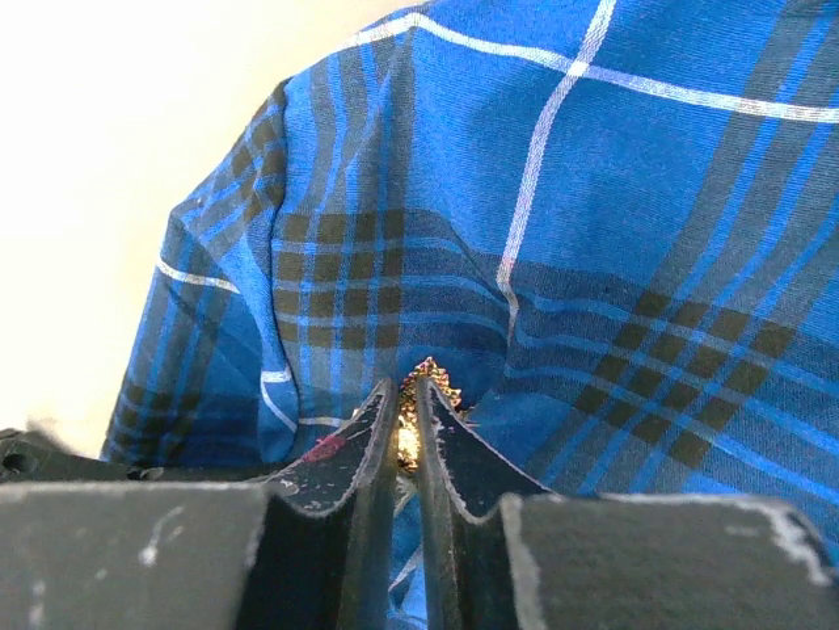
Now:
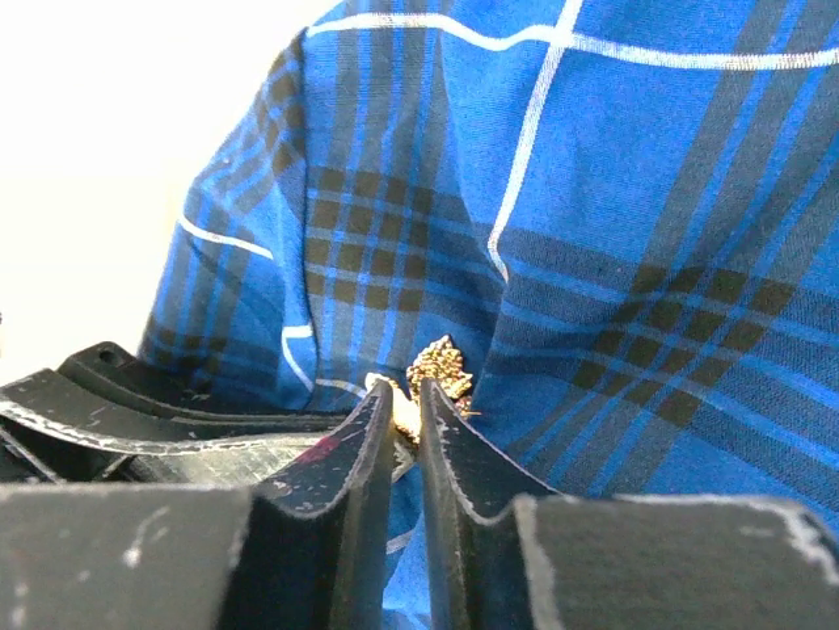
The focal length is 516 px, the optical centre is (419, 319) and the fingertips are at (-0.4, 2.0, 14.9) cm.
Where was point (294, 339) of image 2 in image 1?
[272, 383]
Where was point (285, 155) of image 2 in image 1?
[255, 203]
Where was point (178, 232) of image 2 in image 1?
[157, 277]
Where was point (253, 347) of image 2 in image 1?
[229, 397]
